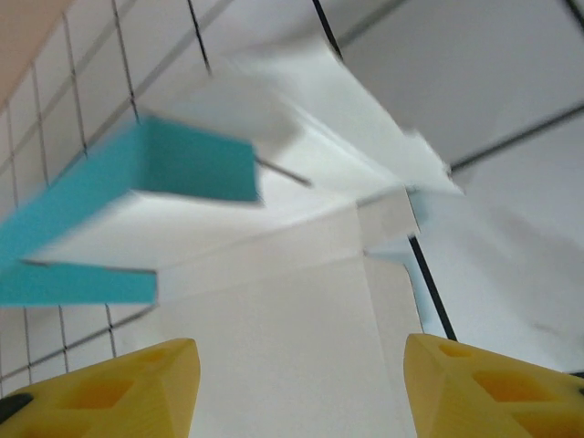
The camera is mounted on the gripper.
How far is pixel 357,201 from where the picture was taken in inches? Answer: The distance from the camera to pixel 357,201 comes out to 8.0 inches.
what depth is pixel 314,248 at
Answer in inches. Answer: As far as I can tell, pixel 314,248 is 8.6 inches from the camera.
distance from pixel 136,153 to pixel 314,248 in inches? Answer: The real-world distance between pixel 136,153 and pixel 314,248 is approximately 5.4 inches.
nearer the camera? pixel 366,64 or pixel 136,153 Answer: When pixel 366,64 and pixel 136,153 are compared by distance to the camera, the closer is pixel 136,153.
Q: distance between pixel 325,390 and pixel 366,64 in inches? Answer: Between pixel 325,390 and pixel 366,64, the distance is 7.4 inches.
